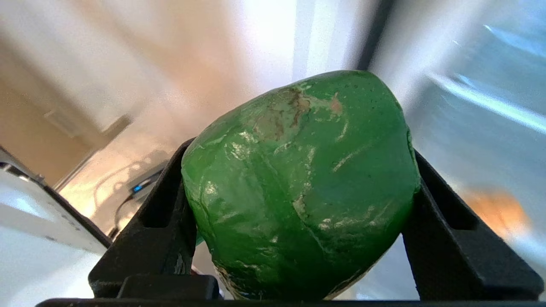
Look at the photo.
Operator: Is the point at 391,79 less than 18 cm out from the lens? Yes or no?
Robot: no
Operator: From the camera, how far is the point at 301,73 (cm)? Digits only.
Robot: 44.9
Operator: Guess how far the point at 346,60 is from the lens. Answer in cm. Digits only.
Robot: 39.1
Operator: I'd like to know the distance between the point at 391,79 and the point at 301,73. Answer in cm. Digits only.
Robot: 14.3
